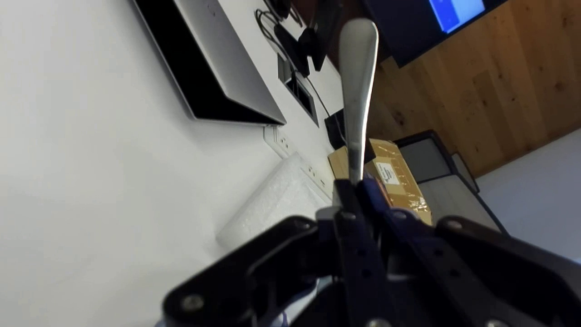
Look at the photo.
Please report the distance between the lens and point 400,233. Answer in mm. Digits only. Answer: 115
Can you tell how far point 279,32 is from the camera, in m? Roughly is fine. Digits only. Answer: 0.96
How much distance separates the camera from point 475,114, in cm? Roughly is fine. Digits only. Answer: 240
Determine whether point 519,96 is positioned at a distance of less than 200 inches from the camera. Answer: yes
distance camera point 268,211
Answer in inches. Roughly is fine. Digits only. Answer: 13
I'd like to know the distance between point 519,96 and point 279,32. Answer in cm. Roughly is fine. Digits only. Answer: 205
